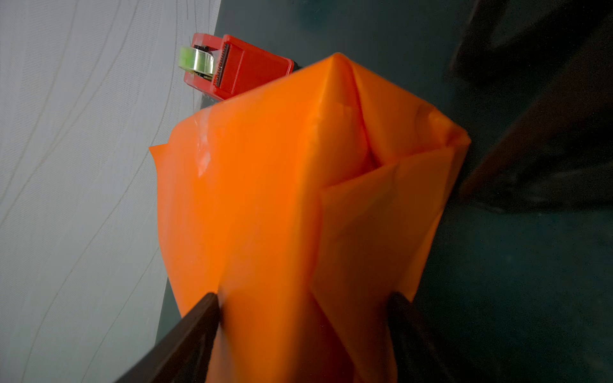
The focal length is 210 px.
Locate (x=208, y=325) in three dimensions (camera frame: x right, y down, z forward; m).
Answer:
(-0.034, 0.046, 0.076)

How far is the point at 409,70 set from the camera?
11.9cm

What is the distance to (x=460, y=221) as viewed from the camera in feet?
0.313

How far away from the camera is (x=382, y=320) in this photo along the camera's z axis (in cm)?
7.8

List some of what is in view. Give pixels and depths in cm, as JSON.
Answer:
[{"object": "paper", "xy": [265, 199], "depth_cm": 7.2}]

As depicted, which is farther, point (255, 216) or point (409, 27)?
point (409, 27)

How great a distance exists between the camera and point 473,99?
0.315ft

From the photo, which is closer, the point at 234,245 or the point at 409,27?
the point at 234,245

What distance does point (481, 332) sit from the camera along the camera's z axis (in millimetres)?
86

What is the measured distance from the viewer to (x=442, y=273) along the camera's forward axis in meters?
0.098

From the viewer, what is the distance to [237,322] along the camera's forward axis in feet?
0.239

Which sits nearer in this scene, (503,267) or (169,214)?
(503,267)

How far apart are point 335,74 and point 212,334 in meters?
0.094

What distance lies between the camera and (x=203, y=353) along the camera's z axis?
0.241 ft

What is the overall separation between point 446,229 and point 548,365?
50 mm

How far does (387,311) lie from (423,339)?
0.022 m

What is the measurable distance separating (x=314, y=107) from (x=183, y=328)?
75 mm

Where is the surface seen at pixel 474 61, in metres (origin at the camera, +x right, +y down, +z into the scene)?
(0.076, -0.052, 0.096)
